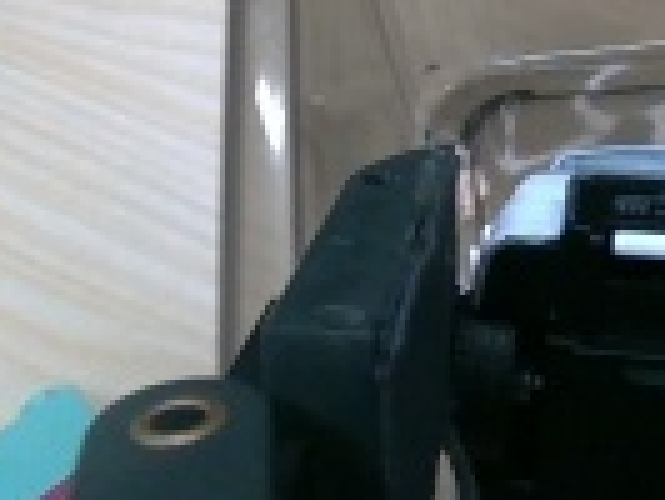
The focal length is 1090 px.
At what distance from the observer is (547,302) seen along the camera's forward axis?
0.093 metres

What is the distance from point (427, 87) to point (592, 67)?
0.049 metres

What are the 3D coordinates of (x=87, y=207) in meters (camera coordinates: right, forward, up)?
(-0.064, 0.320, 0.012)

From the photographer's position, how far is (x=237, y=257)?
13.6cm

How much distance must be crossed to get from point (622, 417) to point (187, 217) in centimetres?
23.0

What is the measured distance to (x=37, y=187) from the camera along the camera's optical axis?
0.327 m

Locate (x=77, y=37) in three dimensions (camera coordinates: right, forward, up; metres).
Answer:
(-0.076, 0.355, 0.066)

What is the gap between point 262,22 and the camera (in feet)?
0.545

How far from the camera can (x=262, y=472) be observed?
6.4 centimetres

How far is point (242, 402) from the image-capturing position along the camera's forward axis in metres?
0.070

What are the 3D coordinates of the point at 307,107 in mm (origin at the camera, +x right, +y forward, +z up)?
(-3, 167, 22)

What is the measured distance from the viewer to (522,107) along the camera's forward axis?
310mm

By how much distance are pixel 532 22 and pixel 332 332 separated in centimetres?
25.4

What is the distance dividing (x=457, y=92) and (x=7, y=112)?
0.431ft

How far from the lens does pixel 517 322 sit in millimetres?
94

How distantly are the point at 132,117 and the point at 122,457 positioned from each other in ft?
0.903

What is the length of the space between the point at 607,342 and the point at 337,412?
30 millimetres

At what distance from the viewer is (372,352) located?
0.071 metres
